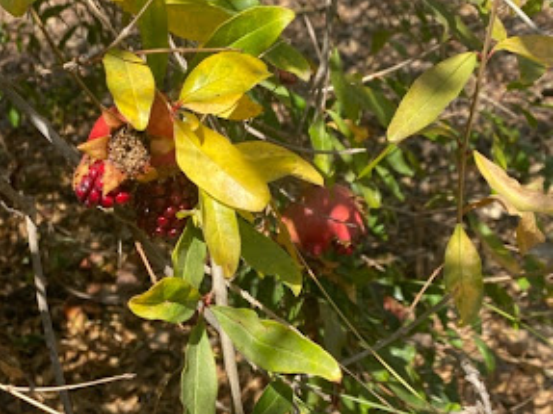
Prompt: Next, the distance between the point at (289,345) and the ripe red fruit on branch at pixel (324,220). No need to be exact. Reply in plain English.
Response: It comes to 8 inches.

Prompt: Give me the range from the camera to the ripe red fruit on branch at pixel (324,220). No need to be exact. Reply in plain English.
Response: Approximately 29 inches.

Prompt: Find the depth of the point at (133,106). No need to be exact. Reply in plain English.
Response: 20 inches from the camera.

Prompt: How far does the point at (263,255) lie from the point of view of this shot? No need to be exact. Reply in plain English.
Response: Close to 22 inches.

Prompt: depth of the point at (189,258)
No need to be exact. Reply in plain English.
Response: About 22 inches from the camera.

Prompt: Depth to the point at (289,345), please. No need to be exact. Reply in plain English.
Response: The camera is 22 inches from the point at (289,345).

